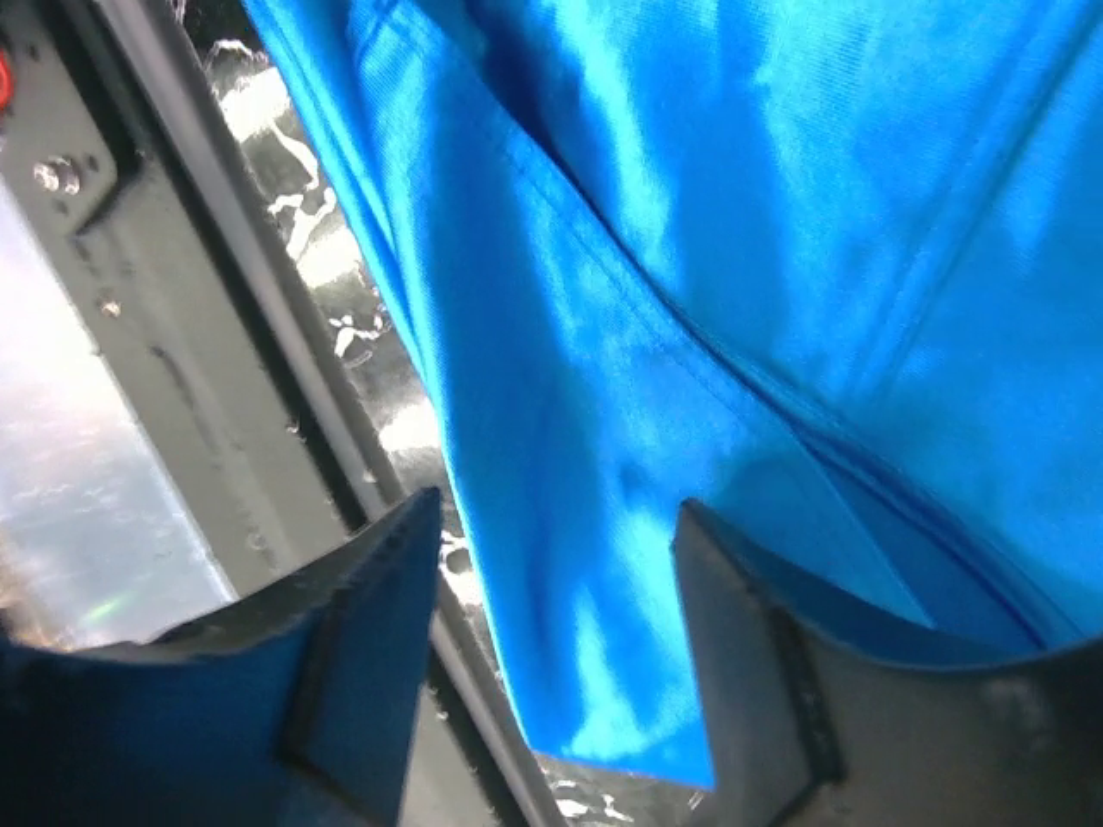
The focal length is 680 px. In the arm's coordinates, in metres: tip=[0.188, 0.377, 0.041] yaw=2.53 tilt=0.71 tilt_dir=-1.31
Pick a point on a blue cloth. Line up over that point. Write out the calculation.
Blue cloth: pixel (752, 257)
Spot straight below the gripper: (604, 464)
Gap right in the image ~ 0.030 m
Gap up in the image ~ 0.053 m
Image right, in the arm's axes = (cos(yaw), sin(yaw)) = (cos(2.53), sin(2.53)) = (-0.819, 0.574)
Image up, in the arm's axes = (-sin(yaw), cos(yaw)) = (-0.574, -0.819)
Move = gap right * image right + gap up * image up = 0.030 * (-0.819, 0.574) + 0.053 * (-0.574, -0.819) = (-0.055, -0.026) m
New position = tip + move = (0.188, 0.377) + (-0.055, -0.026) = (0.133, 0.351) m
Length of the move = sqrt((-0.055)**2 + (-0.026)**2) = 0.061 m
Lined up before moving (within 0.02 m)? 0.061 >= 0.02, so no
